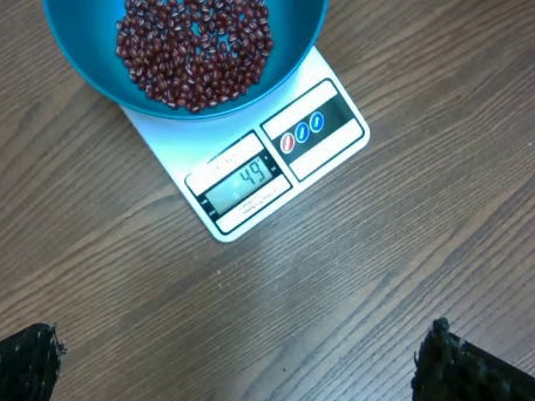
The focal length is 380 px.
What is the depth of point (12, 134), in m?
0.316
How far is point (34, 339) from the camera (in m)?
0.087
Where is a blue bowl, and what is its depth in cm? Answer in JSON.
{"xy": [82, 19], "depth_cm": 25.0}
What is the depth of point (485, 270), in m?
0.321
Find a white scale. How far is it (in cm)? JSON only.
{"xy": [244, 158], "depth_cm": 29.9}
